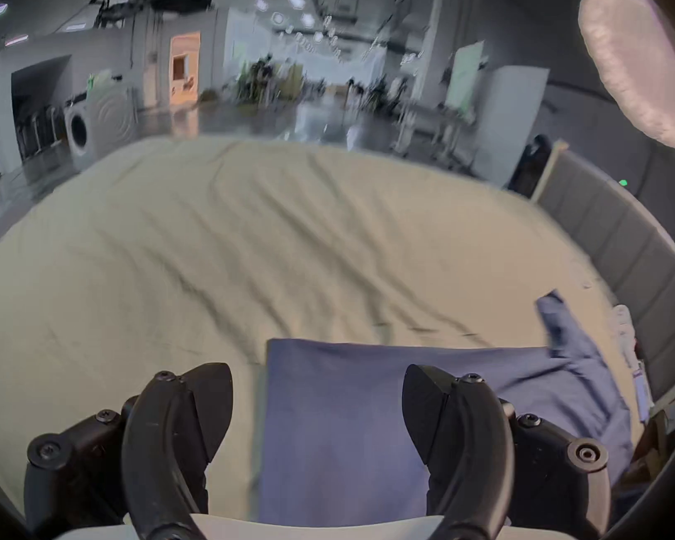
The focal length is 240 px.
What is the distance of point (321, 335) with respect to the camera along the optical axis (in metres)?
0.234

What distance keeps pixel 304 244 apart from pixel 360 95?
698.4 centimetres

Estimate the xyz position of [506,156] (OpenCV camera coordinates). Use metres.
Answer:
(2.081, -1.333, 2.186)

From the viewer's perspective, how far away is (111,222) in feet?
0.937

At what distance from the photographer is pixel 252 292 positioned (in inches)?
10.02

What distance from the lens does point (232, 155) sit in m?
0.564

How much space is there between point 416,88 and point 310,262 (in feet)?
20.509

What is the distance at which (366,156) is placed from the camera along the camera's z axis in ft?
2.438

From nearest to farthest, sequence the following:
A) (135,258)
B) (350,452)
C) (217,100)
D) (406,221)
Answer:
(350,452), (135,258), (406,221), (217,100)

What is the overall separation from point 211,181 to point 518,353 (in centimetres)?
62.3

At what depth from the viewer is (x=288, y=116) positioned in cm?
358.2

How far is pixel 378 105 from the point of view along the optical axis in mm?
5515

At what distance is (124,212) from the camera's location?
12.29 inches

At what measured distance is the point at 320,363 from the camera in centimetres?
20.4

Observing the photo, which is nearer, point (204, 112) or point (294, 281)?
point (294, 281)

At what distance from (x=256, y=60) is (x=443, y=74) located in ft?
15.131

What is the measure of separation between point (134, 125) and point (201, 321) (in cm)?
266.8

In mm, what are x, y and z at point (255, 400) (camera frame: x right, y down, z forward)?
(-67, 112, 174)

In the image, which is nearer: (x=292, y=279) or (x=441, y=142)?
(x=292, y=279)

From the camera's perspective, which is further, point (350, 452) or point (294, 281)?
point (294, 281)

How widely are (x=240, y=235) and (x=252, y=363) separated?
19.5 centimetres

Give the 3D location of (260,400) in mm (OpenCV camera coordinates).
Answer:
(-63, 112, 175)

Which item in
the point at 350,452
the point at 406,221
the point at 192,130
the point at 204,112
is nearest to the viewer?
the point at 350,452
